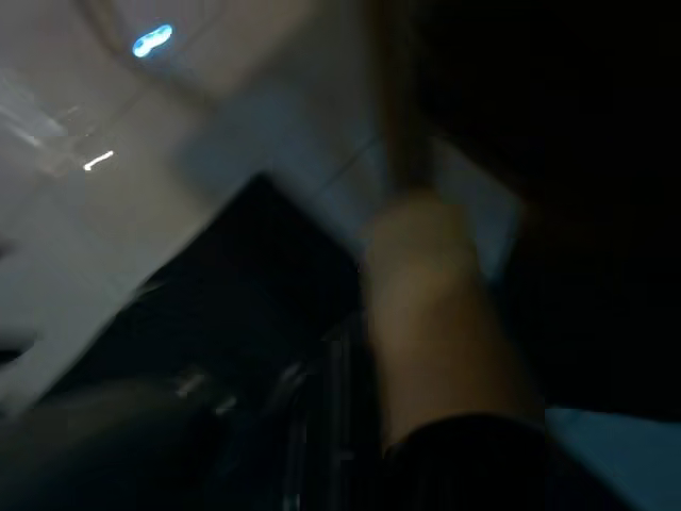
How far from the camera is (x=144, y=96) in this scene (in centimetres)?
88.6

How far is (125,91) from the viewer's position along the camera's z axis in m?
0.89

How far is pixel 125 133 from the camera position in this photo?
34.65 inches

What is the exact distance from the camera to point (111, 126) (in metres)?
0.89

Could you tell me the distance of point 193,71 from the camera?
34.72 inches

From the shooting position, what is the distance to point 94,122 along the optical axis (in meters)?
0.89

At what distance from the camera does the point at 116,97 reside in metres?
0.89

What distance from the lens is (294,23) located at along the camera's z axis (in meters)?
0.87
